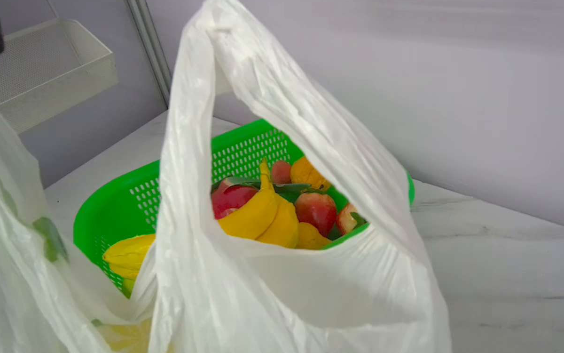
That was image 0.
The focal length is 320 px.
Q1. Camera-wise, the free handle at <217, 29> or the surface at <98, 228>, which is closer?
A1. The free handle at <217, 29>

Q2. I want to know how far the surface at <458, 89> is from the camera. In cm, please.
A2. 42.0 centimeters

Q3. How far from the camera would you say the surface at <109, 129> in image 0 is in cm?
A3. 73.3 centimeters

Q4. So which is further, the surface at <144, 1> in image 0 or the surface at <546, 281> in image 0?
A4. The surface at <144, 1> in image 0

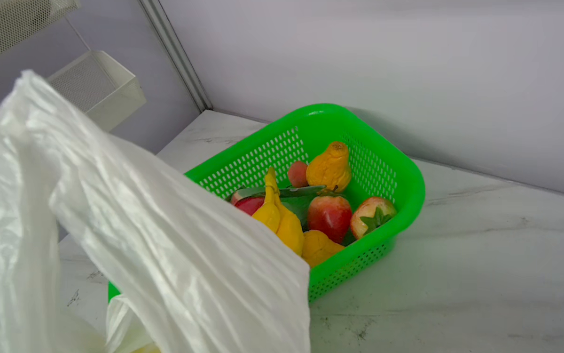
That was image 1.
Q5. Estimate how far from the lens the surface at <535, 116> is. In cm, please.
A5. 36.0 centimeters

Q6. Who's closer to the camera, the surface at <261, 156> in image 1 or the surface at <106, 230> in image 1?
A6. The surface at <106, 230> in image 1

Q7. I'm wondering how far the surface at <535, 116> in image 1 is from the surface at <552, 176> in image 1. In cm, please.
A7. 8.2 centimeters

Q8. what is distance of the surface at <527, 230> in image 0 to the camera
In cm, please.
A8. 40.5 centimeters

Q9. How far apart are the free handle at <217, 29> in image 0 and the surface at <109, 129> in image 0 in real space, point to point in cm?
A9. 70.1 centimeters

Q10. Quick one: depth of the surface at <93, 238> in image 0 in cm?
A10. 38.4 centimeters

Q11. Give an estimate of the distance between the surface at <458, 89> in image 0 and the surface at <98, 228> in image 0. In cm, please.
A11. 49.5 centimeters

